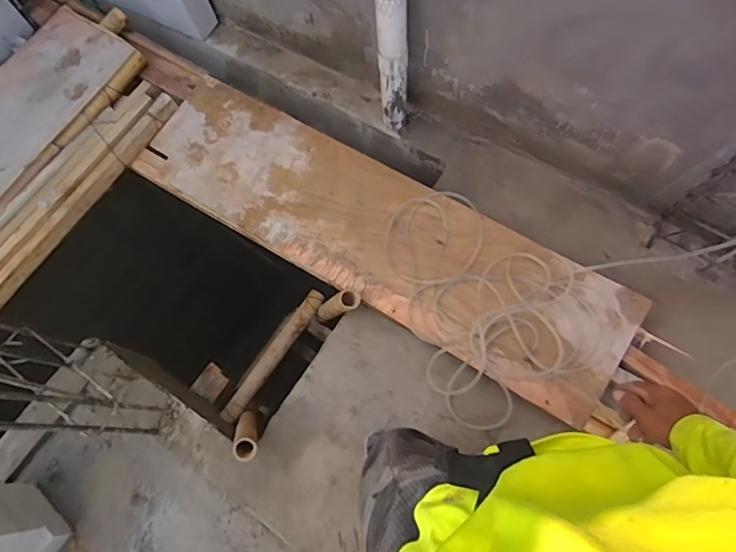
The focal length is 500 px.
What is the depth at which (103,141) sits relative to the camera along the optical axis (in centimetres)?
164.2

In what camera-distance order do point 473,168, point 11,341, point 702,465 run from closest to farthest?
point 702,465 → point 11,341 → point 473,168

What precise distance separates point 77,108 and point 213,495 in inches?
51.37

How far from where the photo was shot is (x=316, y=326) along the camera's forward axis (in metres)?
1.880

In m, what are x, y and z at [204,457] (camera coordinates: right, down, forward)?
(-0.453, 0.502, 1.393)

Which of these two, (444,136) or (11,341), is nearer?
(11,341)

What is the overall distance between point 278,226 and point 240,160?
0.266 meters

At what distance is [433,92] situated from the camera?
1.559 m

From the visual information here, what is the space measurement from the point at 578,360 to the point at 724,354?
1.683 ft

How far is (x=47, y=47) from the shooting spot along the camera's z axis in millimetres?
1729

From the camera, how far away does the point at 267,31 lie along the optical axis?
1.799 metres

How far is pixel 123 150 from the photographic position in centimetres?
164.0

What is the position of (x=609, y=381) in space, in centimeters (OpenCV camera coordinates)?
(60.0, 26.3, 124.6)

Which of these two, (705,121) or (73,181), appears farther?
(73,181)

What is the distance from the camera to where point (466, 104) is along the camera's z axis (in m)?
1.511

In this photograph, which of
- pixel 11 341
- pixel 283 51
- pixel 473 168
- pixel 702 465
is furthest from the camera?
pixel 283 51

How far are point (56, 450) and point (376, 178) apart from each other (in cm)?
122.7

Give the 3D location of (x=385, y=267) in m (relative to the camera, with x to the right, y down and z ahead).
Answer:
(0.048, -0.022, 1.407)

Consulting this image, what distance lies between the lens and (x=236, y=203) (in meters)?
1.546

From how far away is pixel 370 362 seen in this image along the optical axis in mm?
1424

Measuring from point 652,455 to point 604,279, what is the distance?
0.966 metres

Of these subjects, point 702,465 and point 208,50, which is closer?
point 702,465

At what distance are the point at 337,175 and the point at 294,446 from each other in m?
0.792
